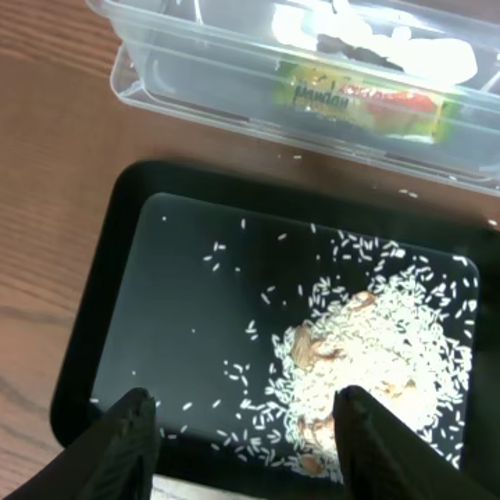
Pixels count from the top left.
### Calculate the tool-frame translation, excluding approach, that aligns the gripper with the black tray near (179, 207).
Left 4.4 centimetres, down 4.4 centimetres.

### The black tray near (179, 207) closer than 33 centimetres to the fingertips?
Yes.

